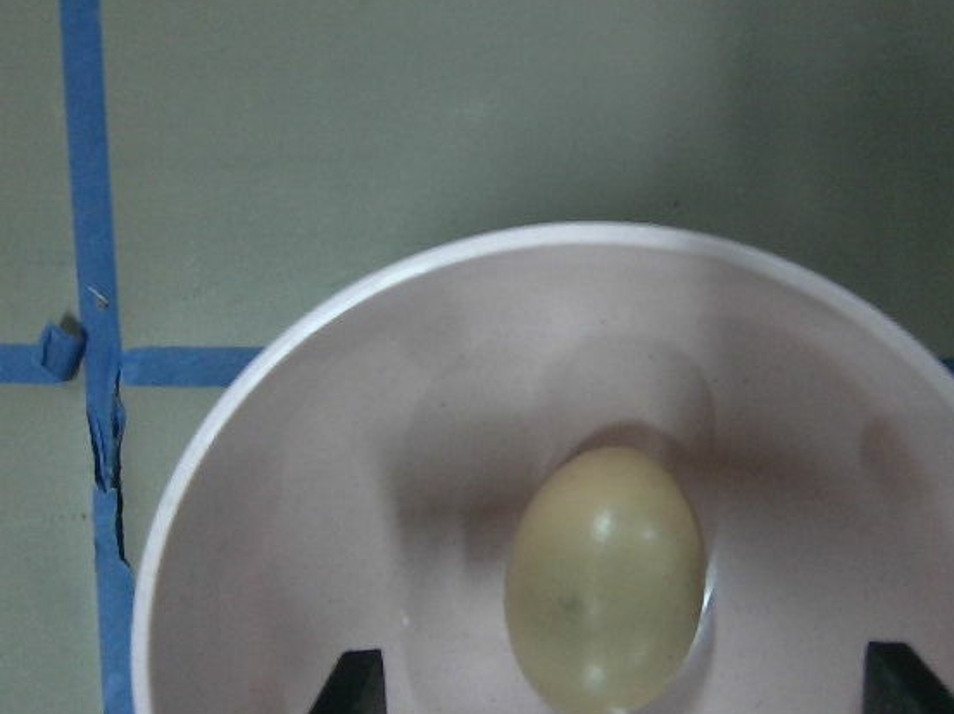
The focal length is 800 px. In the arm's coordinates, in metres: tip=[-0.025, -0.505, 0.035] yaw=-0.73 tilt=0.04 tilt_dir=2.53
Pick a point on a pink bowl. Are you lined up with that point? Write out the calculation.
Pink bowl: at (338, 513)
Where the gripper would land: (618, 667)
Offset right in the image ≈ -0.059 m
Offset up in the image ≈ 0.029 m
Image right, in the arm's axes = (cos(yaw), sin(yaw)) = (cos(-0.73), sin(-0.73)) = (0.745, -0.667)
Image up, in the arm's axes = (-sin(yaw), cos(yaw)) = (0.667, 0.745)
Move = offset right × image right + offset up × image up = -0.059 × (0.745, -0.667) + 0.029 × (0.667, 0.745) = (-0.025, 0.061) m
Goal = tip + move = (-0.025, -0.505) + (-0.025, 0.061) = (-0.050, -0.444) m
Distance to move = √((-0.025)² + 0.061²) = 0.066 m
Lined up (within 0.02 m)? 0.066 ≥ 0.02, so no
